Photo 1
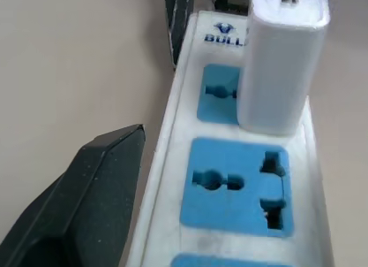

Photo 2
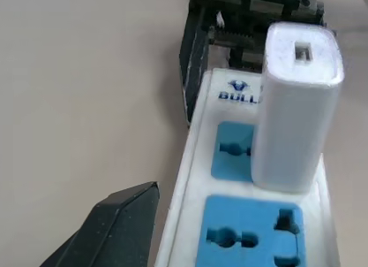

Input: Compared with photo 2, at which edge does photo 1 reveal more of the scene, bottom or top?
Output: bottom
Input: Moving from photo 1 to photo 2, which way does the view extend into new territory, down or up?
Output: up
